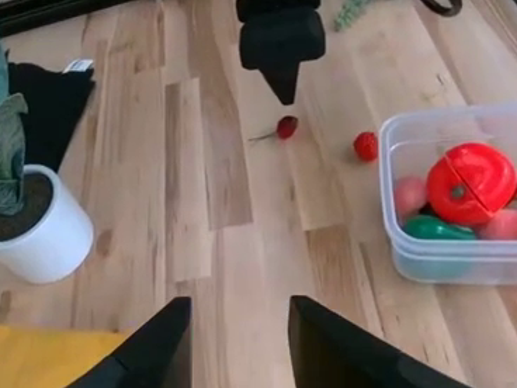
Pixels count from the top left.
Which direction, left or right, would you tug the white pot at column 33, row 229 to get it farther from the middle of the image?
left
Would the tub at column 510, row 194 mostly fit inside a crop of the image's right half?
yes
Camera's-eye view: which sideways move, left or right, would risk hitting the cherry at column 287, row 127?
right
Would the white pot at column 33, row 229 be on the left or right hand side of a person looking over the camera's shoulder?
left
